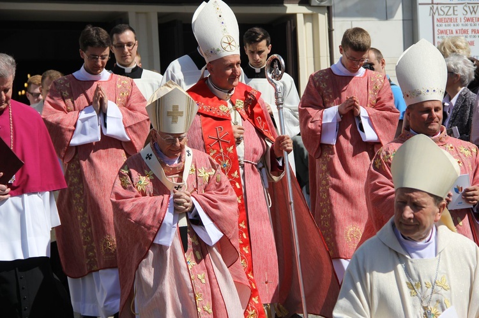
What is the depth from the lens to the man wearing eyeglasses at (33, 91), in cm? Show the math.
Opposite edges: (34, 75), (33, 104)
Real size across the line of sight ≈ 31.1 cm
Apparent size = sqrt((34 - 33)^2 + (104 - 75)^2) = 29 px
Focal length ≈ 920 px
Distance from the camera = focal length * real size / apparent size = 920 * 31.1 / 29 = 986.6 cm
